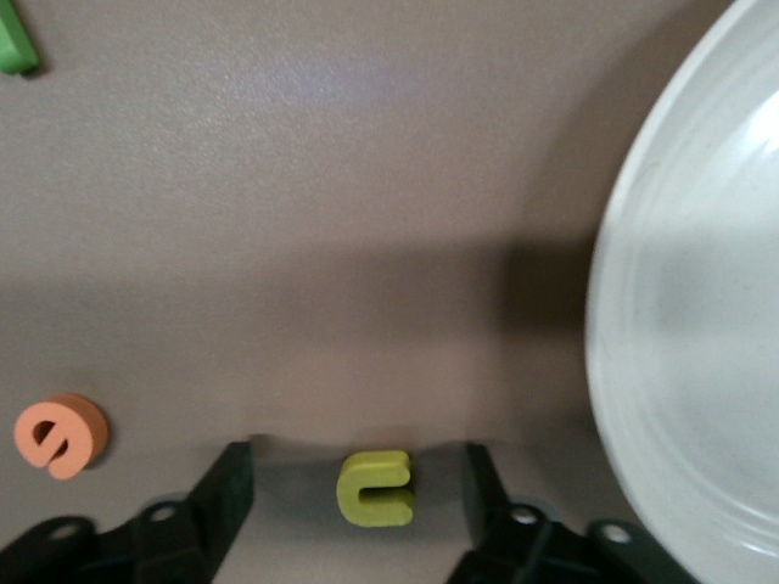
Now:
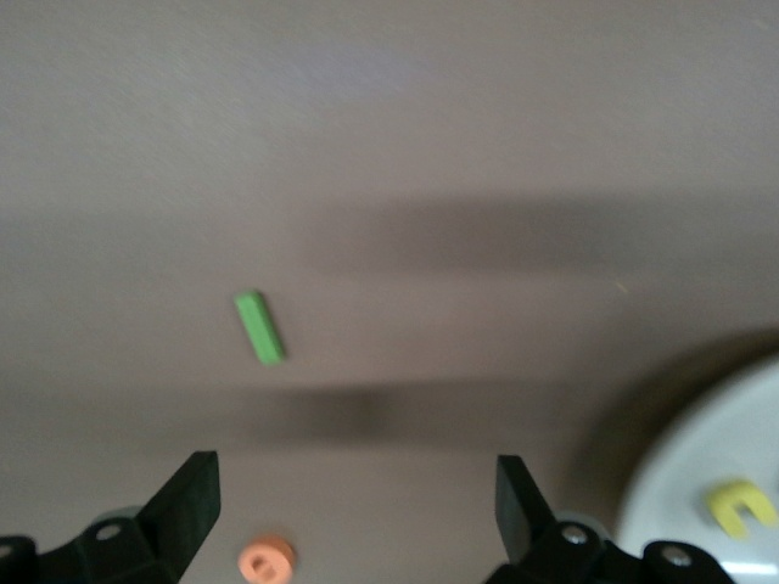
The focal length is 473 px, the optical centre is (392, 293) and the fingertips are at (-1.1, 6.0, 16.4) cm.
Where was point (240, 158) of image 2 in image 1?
out of view
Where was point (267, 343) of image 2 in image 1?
[5, 39]
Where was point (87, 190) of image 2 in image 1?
out of view
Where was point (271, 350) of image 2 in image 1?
[14, 50]
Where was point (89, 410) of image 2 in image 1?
out of view
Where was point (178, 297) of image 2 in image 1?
out of view
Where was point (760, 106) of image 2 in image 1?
out of view
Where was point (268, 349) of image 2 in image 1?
[7, 46]
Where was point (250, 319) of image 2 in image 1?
out of view
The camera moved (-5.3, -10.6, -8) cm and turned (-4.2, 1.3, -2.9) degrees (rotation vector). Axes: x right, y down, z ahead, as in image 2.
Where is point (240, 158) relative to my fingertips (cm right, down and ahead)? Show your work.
Same point in image 1: out of view, so can't triangulate
Depth ≈ 18.8 cm
Right of the camera = (x − centre x) × depth / focal length = (240 − 392) × 18.8 / 473 = -6.0 cm
Down from the camera = (y − centre y) × depth / focal length = (158 − 293) × 18.8 / 473 = -5.4 cm
Offset = (right, down, depth) − fingertips = (-6.0, -5.4, 18.8) − (-1.1, 6.0, 16.4) = (-4.9, -11.4, 2.4) cm
Between the fingers? no
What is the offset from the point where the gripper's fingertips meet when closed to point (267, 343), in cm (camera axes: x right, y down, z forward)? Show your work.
Same point in image 1: (5, 39)
Lens distortion: small
With the camera's turn undone = (5, 39) rotated by (4.2, -1.3, 2.9) degrees = (-17, -34)
Parallax in y = -34 − 343 = -377 px
Pixels from centre = -34 − 293 = -327 px
Depth = (focal length × move down − pixels from centre × move ahead) / parallax = (473 × (-10.6) − (-327) × (-8)) / (-377) = (-5013.8 − 2616) / (-377) = -7629.8 / (-377) = 20.2 cm
Right of the camera = (x − centre x) × depth / focal length = (267 − 392) × 20.2 / 473 = -5.3 cm
Down from the camera = (y − centre y) × depth / focal length = (343 − 293) × 20.2 / 473 = 2.1 cm
Offset = (right, down, depth) − fingertips = (-5.3, 2.1, 20.2) − (-1.1, 6.0, 16.4) = (-4.2, -3.9, 3.8) cm
Between the fingers? no
